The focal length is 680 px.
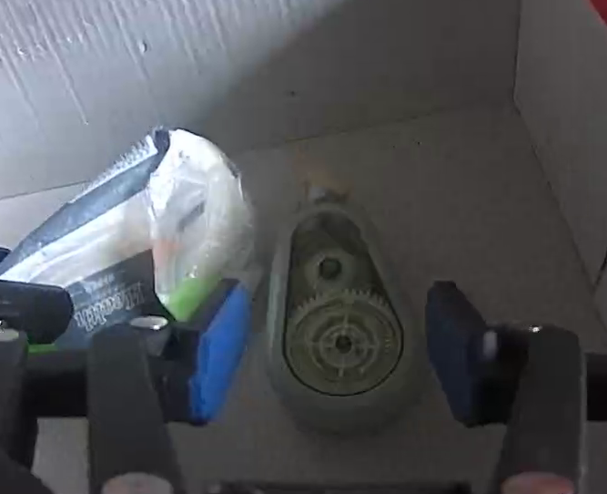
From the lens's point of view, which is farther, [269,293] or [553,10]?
[269,293]

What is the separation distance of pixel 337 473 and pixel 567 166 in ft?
0.427

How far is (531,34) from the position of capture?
0.229 meters

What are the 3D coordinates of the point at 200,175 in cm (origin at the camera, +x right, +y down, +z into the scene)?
(-3.2, -2.2, 21.0)

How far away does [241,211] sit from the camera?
229mm

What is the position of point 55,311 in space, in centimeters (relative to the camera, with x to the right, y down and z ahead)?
(-7.0, 2.0, 18.3)

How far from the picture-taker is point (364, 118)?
0.908 ft

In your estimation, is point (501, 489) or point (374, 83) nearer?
point (501, 489)

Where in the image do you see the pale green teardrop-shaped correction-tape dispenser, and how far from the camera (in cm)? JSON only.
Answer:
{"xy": [337, 326], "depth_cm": 21.9}

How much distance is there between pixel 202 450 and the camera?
0.217m

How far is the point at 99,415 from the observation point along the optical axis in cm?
7.4

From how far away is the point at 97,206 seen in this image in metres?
0.201

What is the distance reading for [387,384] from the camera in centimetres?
20.6

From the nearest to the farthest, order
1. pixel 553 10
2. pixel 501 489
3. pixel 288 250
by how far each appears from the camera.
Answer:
pixel 501 489, pixel 553 10, pixel 288 250

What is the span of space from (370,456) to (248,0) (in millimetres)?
160

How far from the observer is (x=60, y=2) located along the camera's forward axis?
221 millimetres

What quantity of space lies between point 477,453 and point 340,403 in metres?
0.047

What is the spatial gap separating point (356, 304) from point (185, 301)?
0.056 meters
